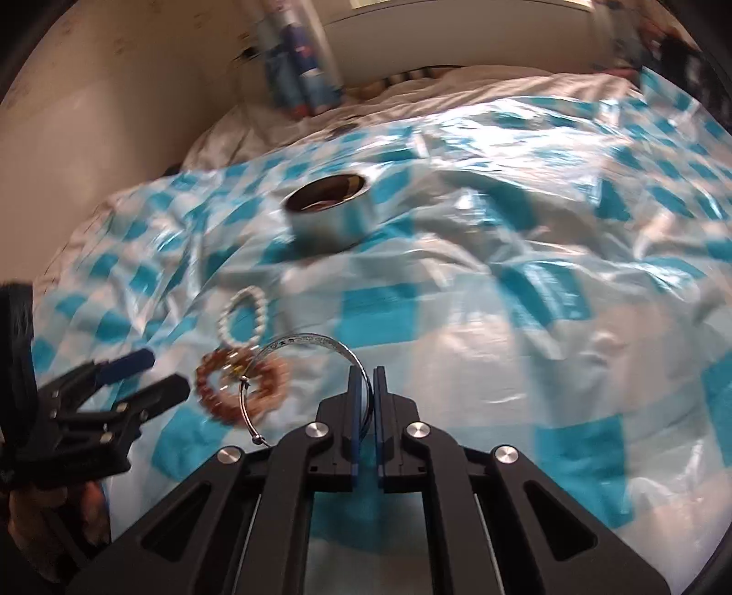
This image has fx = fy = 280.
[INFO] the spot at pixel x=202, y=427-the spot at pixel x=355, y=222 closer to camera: spot at pixel x=202, y=427
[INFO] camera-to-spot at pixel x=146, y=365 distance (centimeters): 18
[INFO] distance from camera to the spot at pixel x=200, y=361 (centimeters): 21
